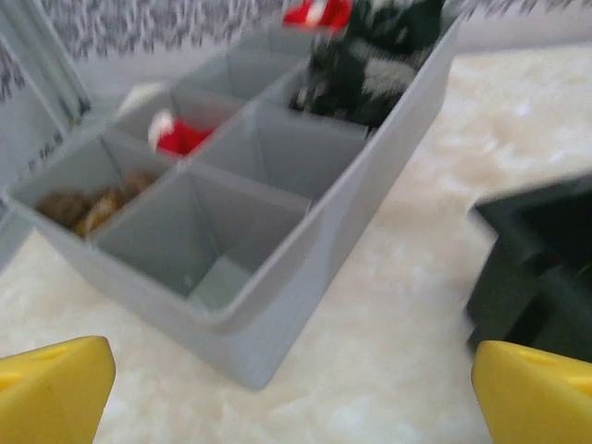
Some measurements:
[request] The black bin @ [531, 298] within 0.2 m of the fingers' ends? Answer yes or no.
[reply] yes
